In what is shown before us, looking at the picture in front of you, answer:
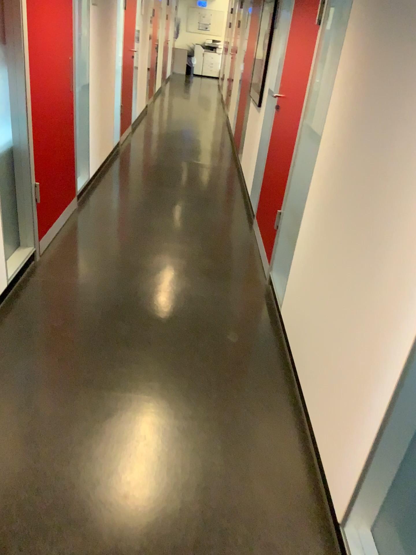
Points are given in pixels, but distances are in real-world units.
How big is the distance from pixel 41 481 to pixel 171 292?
1.40 meters

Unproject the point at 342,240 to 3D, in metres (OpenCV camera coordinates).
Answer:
(0.50, -0.11, 1.69)

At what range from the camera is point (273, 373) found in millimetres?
2234

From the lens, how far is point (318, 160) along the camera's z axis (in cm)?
212

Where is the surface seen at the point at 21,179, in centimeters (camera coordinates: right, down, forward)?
(-109, -54, 270)

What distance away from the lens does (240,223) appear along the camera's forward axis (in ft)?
13.0

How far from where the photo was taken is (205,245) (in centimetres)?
349

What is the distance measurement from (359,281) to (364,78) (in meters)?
0.75

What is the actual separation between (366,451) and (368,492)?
0.16 m

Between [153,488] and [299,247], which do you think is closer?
[153,488]

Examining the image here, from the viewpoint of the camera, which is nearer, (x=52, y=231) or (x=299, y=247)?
(x=299, y=247)

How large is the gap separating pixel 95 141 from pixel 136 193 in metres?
0.66

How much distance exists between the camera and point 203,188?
15.5ft

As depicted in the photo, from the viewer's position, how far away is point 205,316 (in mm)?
2615

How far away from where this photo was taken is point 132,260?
311 centimetres

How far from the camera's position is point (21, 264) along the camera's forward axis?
281 centimetres

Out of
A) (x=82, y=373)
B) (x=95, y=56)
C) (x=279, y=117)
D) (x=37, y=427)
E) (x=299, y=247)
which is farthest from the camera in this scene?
(x=95, y=56)

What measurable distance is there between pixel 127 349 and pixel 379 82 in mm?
1583

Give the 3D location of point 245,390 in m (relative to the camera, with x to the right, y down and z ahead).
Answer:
(0.17, 0.54, 2.11)

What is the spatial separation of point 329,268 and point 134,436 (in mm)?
1002

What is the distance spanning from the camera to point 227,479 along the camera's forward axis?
167cm

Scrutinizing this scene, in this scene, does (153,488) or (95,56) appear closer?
(153,488)

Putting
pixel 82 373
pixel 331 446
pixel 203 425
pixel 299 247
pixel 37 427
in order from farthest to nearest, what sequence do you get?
pixel 299 247, pixel 82 373, pixel 203 425, pixel 37 427, pixel 331 446
